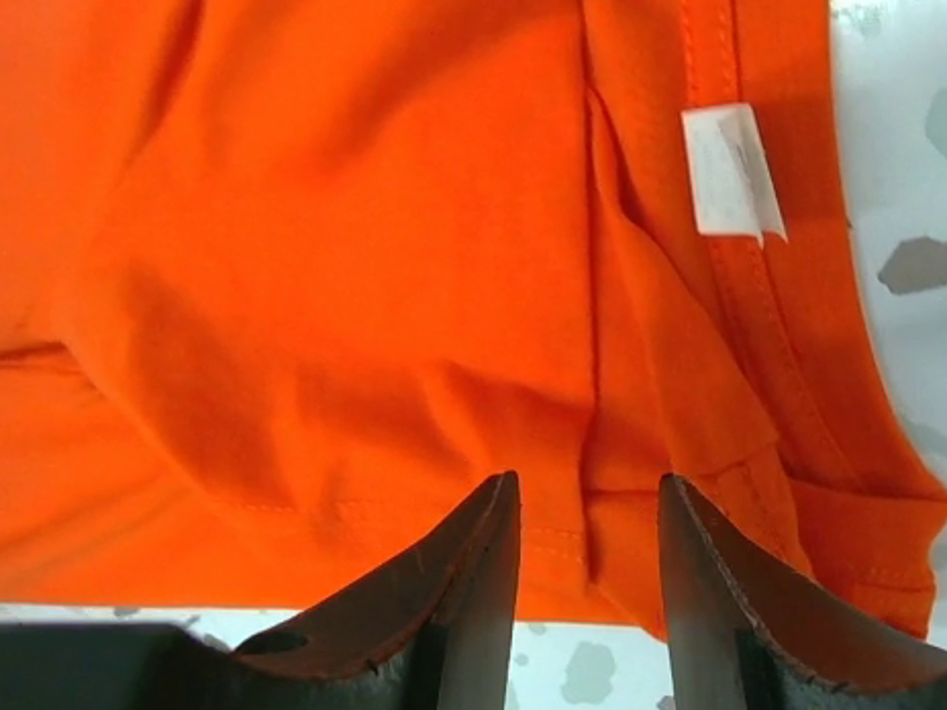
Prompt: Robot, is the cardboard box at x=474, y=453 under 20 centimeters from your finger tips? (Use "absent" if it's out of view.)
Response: absent

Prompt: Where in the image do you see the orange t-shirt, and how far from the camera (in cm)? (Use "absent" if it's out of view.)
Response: x=294, y=264, 21.7 centimeters

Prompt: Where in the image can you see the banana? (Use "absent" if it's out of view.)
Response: absent

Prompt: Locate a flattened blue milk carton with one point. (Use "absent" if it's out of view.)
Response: absent

